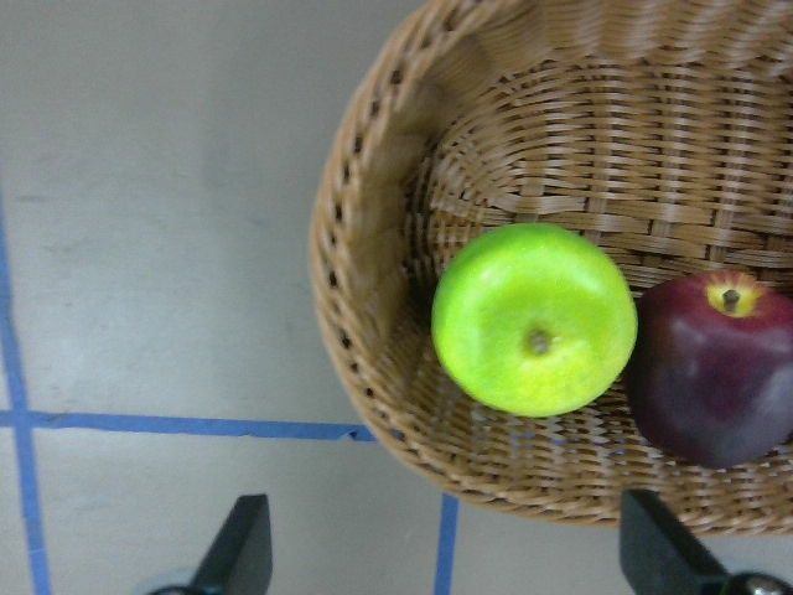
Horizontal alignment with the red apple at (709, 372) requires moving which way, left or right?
right

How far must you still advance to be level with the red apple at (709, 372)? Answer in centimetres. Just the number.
8.9

